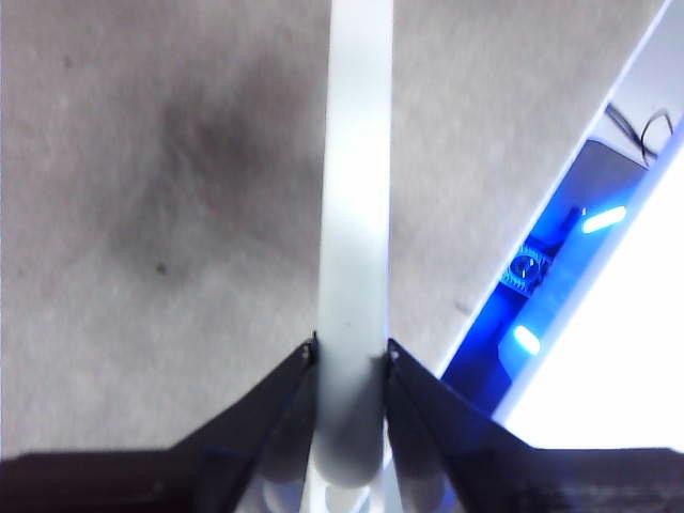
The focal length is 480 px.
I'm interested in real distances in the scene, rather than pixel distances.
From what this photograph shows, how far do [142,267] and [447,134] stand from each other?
0.567ft

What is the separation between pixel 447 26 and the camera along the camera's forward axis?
9.62 inches

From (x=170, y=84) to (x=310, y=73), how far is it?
7.4cm

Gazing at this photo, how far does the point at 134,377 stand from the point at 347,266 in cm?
19.2

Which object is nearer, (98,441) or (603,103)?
(603,103)

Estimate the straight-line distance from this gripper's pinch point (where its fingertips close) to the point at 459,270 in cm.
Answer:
12.6

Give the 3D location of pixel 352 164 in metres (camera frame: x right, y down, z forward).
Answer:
(0.000, -0.023, 0.117)

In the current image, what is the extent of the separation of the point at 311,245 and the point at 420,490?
0.17 metres

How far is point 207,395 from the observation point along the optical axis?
25.5cm

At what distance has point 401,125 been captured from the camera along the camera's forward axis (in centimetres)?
24.7

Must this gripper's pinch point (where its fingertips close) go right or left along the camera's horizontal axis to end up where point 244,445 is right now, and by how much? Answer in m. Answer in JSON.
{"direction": "left", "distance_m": 0.017}

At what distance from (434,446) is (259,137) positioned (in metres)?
0.20

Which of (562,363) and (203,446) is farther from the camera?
(562,363)

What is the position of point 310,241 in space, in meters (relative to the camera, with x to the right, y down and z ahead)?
(-0.020, -0.008, 0.250)

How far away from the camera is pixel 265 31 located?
0.25 m

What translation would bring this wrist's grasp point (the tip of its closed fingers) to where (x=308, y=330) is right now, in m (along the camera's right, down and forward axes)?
(-0.022, 0.011, 0.118)

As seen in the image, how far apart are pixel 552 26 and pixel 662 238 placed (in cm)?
12.0

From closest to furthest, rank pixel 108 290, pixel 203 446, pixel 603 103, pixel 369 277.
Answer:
pixel 203 446, pixel 369 277, pixel 603 103, pixel 108 290

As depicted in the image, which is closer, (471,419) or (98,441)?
(471,419)

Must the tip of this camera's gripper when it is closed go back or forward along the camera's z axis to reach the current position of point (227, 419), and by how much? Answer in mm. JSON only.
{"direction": "back", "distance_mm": 45}

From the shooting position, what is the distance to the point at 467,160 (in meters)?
0.24

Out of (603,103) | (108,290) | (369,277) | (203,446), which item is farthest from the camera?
(108,290)

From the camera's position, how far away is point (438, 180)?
0.24 m

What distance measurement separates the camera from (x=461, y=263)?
0.800 ft

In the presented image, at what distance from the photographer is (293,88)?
251mm

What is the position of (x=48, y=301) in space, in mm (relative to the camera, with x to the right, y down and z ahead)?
(-162, 24, 262)

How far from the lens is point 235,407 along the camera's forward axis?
3.65 inches
